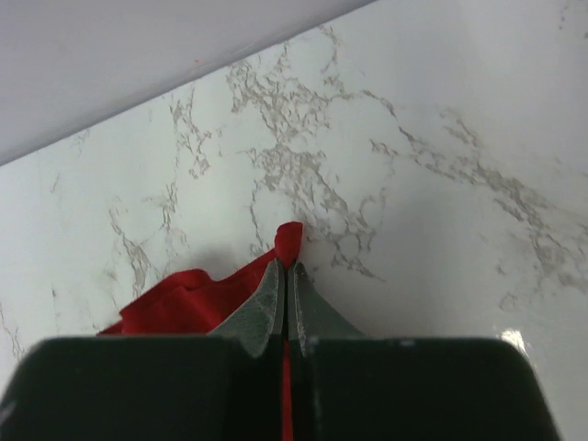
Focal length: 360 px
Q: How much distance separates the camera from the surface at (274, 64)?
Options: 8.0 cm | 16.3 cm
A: 16.3 cm
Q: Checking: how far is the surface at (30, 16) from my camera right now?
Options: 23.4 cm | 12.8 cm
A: 12.8 cm
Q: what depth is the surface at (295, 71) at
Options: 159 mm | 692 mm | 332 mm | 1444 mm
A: 159 mm
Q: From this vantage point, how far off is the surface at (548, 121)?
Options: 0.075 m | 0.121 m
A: 0.121 m
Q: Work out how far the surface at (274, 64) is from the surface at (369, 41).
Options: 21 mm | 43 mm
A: 43 mm
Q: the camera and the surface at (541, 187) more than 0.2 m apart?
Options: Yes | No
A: No
